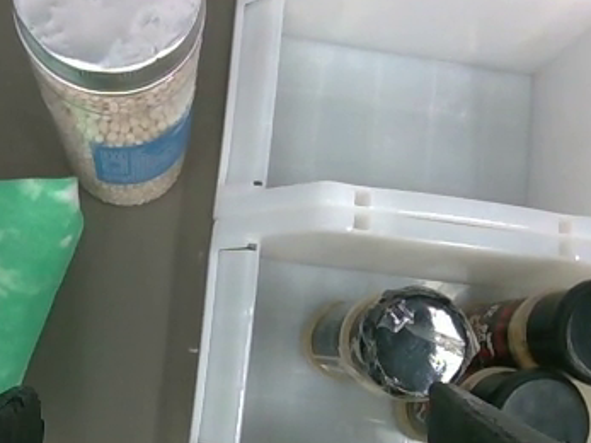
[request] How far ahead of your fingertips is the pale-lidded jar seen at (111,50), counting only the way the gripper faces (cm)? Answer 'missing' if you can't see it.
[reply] 10.1
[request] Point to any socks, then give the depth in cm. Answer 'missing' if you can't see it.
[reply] missing
